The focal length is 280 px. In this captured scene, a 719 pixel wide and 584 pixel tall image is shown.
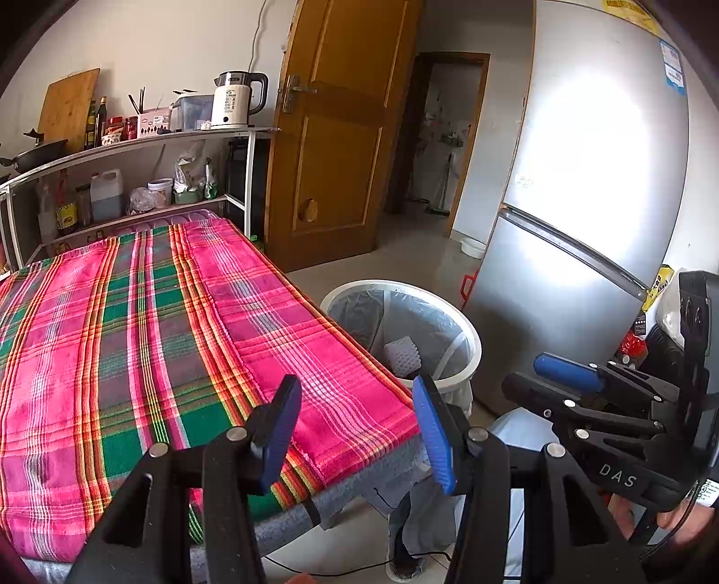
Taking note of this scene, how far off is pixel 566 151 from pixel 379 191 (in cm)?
121.5

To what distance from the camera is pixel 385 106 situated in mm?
1209

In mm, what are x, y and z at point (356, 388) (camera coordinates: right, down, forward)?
(1, 66, 224)

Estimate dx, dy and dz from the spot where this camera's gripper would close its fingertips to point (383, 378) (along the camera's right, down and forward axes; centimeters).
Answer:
(2.6, 2.7, 10.8)

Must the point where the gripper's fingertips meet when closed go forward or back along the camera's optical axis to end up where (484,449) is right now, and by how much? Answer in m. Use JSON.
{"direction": "back", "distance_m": 0.065}

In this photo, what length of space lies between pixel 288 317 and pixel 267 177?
1008 millimetres

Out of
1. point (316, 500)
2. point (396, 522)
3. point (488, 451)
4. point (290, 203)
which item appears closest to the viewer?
point (488, 451)

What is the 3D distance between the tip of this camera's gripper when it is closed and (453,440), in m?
0.065

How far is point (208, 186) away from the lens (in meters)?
1.044

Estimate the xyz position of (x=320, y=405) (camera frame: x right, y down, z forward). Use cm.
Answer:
(-2.6, 7.3, 19.8)

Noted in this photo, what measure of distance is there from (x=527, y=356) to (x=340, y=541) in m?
0.681

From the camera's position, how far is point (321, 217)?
4.455 ft

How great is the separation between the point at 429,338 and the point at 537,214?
0.452 m

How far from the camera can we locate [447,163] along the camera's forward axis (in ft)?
10.717

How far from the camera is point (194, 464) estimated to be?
0.208 feet

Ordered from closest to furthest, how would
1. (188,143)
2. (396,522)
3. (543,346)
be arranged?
(396,522) < (543,346) < (188,143)

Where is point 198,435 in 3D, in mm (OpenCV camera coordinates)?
(-109, 89, 156)

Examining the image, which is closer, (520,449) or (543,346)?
(520,449)

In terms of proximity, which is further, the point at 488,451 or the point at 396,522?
the point at 396,522

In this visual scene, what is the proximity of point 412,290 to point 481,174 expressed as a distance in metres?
2.222

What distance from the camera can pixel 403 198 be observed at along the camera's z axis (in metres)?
2.899

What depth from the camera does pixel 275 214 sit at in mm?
1165

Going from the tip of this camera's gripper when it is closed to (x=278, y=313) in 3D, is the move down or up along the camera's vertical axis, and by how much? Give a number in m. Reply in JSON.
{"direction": "up", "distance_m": 0.030}

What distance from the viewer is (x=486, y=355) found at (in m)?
0.784

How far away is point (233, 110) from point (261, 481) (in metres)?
1.062

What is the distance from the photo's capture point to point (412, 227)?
255.1cm

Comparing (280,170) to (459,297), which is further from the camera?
(459,297)
